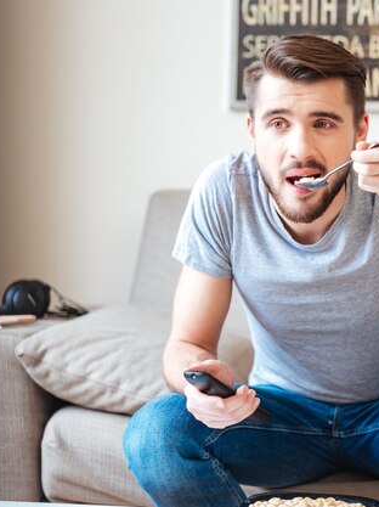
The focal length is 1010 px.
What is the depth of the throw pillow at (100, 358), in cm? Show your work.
Edges: (15, 353), (162, 353)
Real size ~ 30.8 cm
Apparent size = 162 - 15 = 147 px
Distance from the camera = focal length * real size / apparent size = 1010 * 30.8 / 147 = 211.6 cm
